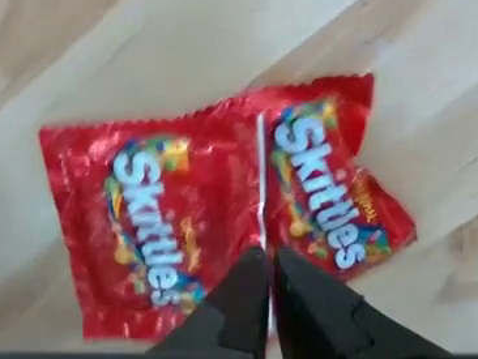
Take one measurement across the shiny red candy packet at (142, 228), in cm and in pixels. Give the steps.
Real size ≈ 6.8 cm
Edges: (64, 236), (261, 216)
Size in pixels = √((261 - 64)² + (236 - 216)²) = 198 px
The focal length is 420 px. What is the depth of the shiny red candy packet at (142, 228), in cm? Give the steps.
Distance = focal length · real size / size in pixels = 420 · 6.8 / 198 = 14.4 cm
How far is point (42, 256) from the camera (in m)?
0.156
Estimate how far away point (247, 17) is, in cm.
13.3
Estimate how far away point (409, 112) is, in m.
0.146
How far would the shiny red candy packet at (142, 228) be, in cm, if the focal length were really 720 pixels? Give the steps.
Distance = focal length · real size / size in pixels = 720 · 6.8 / 198 = 24.7 cm
